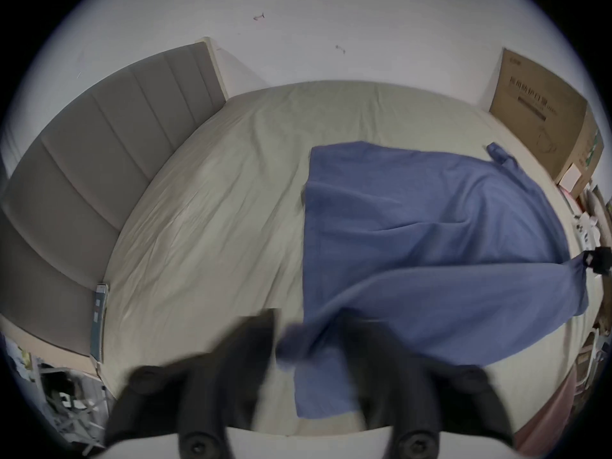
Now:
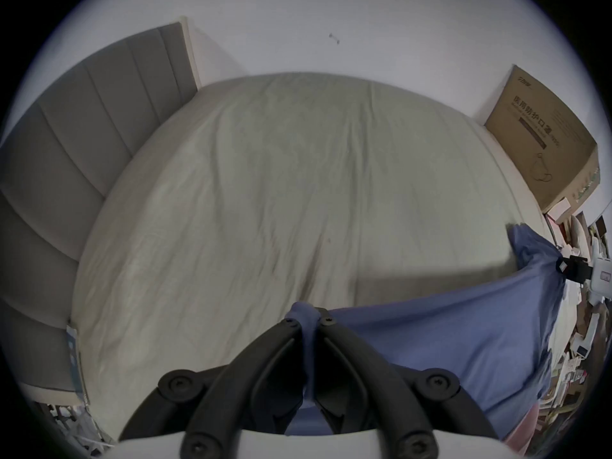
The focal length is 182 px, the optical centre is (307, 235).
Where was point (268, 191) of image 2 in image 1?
[301, 155]
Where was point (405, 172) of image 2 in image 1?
[409, 141]
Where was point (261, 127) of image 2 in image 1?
[289, 120]
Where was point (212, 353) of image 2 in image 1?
[252, 267]
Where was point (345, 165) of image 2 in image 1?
[359, 138]
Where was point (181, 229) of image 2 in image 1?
[230, 184]
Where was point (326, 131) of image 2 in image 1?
[342, 119]
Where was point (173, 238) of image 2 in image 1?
[223, 191]
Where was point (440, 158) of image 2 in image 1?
[440, 133]
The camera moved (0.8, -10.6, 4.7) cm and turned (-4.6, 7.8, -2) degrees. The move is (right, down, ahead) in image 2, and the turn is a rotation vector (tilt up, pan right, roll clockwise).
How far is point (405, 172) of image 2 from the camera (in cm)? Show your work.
Same point in image 1: (409, 141)
Lens distortion: too large to triangulate
Estimated depth ~ 27.3 cm
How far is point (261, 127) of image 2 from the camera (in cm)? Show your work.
Same point in image 1: (289, 120)
Lens distortion: too large to triangulate
Estimated depth ~ 32.1 cm
